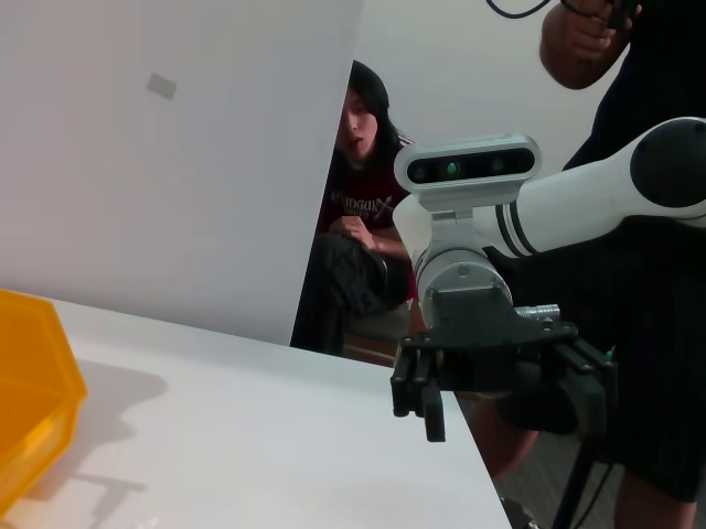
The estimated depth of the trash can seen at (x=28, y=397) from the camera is 46.4 centimeters.
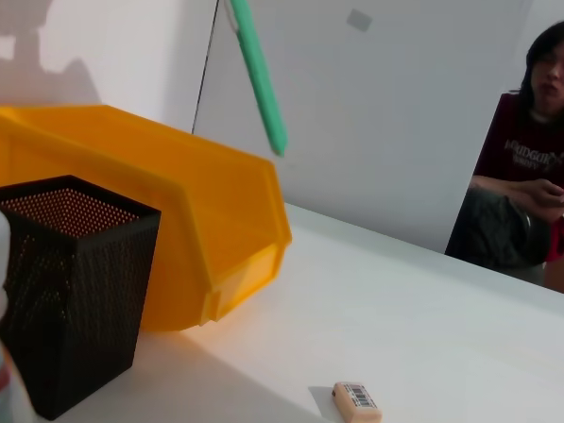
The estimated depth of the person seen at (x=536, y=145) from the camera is 178.5 centimeters.
